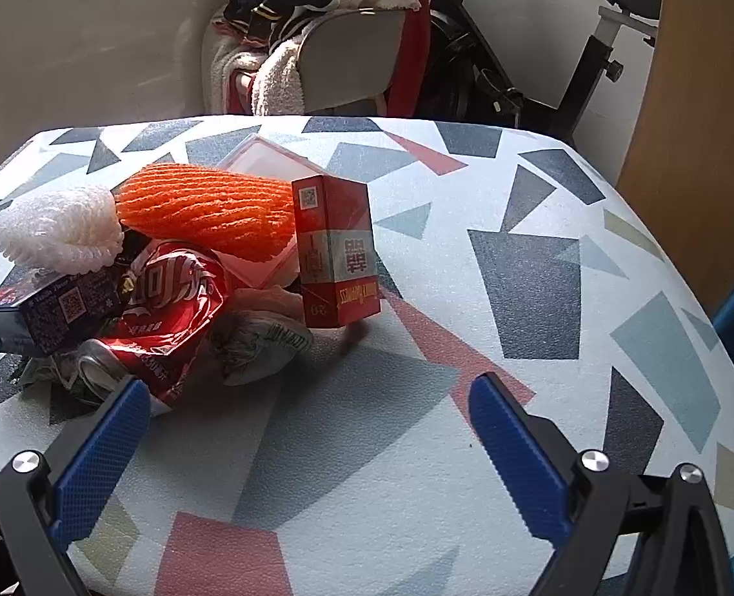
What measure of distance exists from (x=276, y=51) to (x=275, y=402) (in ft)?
2.635

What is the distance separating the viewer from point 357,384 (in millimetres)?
241

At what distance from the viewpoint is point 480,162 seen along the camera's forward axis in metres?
0.449

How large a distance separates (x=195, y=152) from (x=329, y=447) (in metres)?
0.409

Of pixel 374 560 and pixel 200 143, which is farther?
pixel 200 143

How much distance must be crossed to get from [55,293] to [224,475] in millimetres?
154

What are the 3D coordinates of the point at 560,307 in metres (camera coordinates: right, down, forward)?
(0.154, 0.010, 0.290)

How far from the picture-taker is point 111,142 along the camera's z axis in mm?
480

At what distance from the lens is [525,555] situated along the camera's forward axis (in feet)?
0.551

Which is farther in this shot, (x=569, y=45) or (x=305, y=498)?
(x=569, y=45)

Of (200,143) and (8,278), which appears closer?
(8,278)

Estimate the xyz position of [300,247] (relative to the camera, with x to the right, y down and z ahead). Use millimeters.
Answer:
(-38, -29, 224)

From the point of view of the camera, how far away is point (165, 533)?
0.541 feet

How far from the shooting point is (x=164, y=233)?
213 mm

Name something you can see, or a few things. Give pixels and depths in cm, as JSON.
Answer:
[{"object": "crushed red can", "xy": [157, 320], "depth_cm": 20.9}]

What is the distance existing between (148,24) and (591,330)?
4.347 ft

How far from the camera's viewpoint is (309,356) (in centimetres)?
25.2

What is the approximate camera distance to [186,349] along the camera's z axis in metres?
0.172
